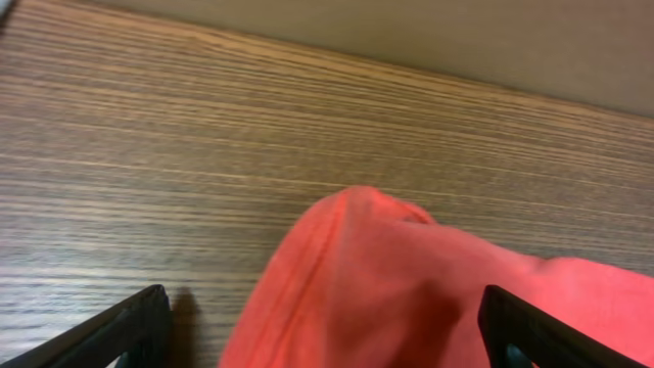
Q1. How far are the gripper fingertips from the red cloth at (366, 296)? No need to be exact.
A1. 27 millimetres from the fingertips.

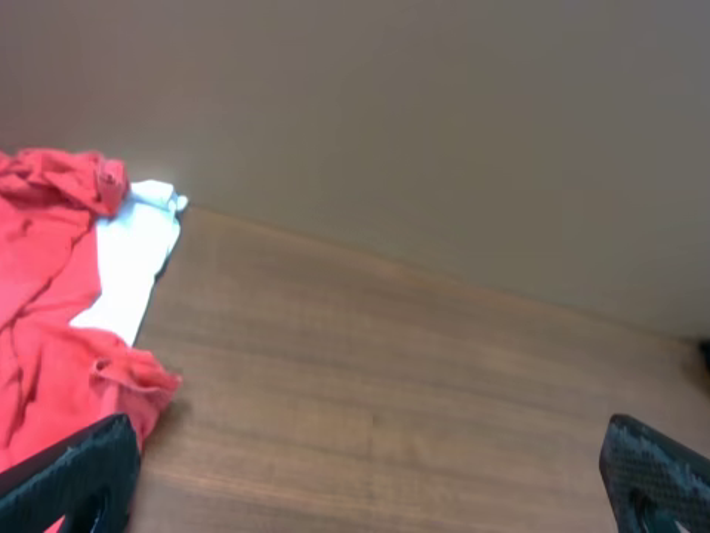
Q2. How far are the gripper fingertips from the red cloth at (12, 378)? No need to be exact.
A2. 305 millimetres from the fingertips.

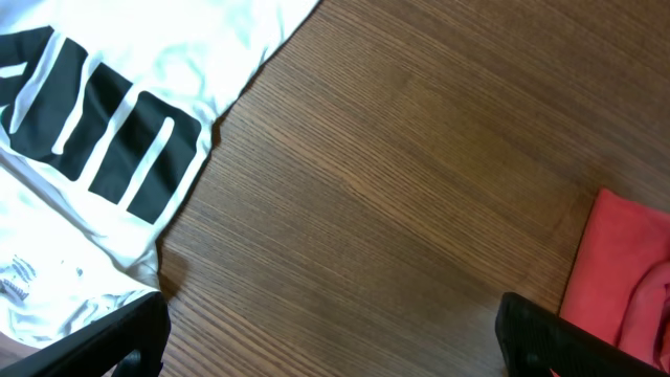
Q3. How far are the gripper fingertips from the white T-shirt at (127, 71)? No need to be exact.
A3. 218 millimetres from the fingertips.

